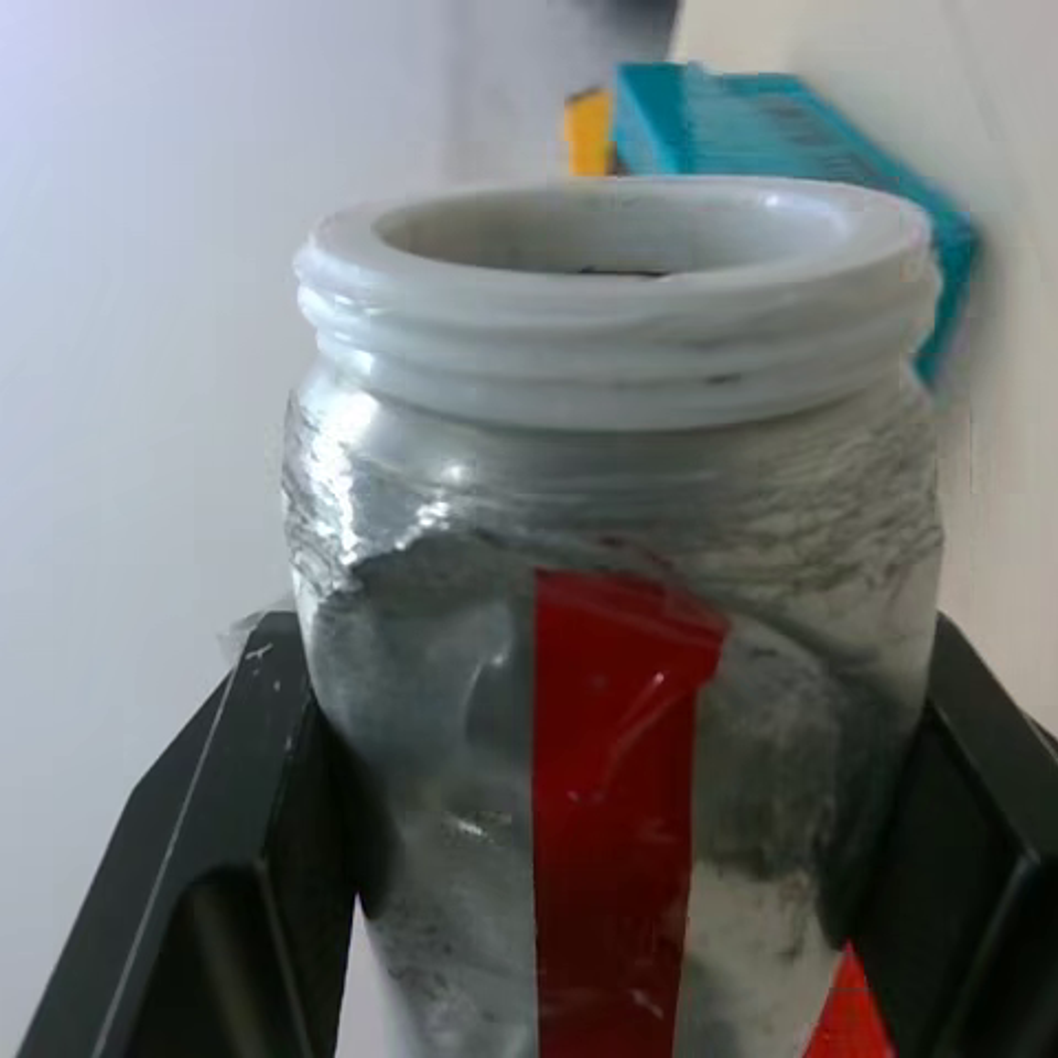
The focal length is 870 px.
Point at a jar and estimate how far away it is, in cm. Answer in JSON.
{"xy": [616, 530], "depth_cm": 5.6}
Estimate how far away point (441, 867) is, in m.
0.067
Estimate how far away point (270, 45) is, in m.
0.799
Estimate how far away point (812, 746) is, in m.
0.061
